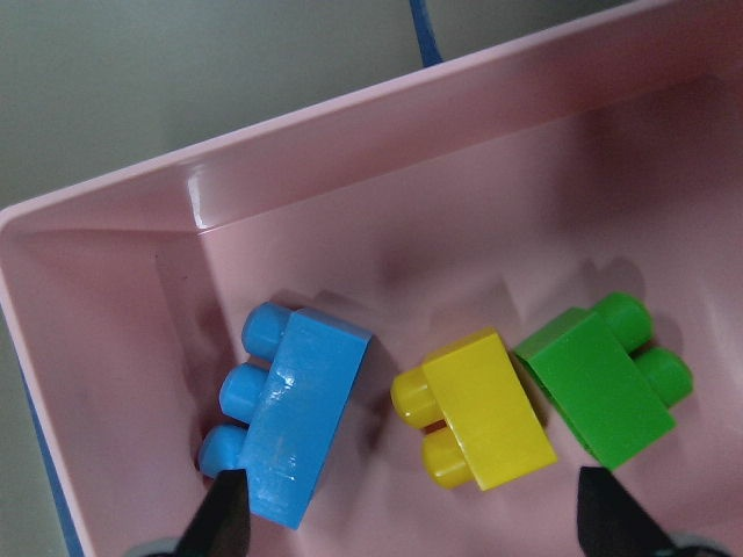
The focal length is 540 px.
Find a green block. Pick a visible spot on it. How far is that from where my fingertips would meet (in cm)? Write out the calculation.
Where the fingertips would meet: at (416, 473), depth ≈ 16.0 cm
Green block: at (612, 397), depth ≈ 23.8 cm
Ahead = object depth - fingertip depth = 23.8 - 16.0 = 7.8 cm
Right of the fingertips ≈ 9.3 cm
Down from the fingertips ≈ -0.6 cm
Straight-line distance = sqrt(ahead^2 + right^2 + down^2) = sqrt(7.8^2 + 9.3^2 + (-0.6)^2) = 12.2 cm
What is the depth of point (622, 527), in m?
0.118
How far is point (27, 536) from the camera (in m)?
0.294
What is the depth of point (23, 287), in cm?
18.7
